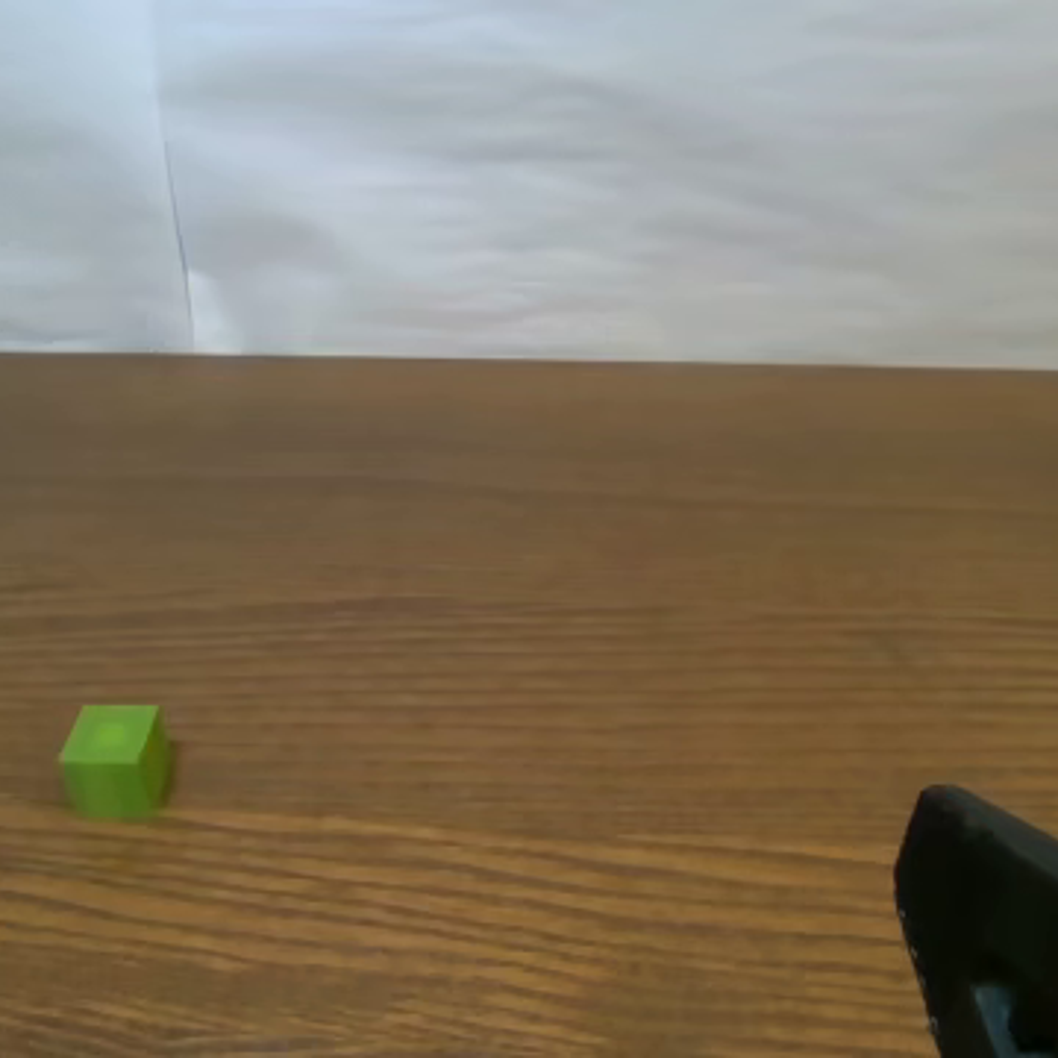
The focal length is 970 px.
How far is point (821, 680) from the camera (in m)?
0.364
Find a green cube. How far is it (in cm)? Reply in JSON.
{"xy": [113, 759], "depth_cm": 30.5}
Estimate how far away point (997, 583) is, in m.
0.410
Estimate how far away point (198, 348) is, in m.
0.663
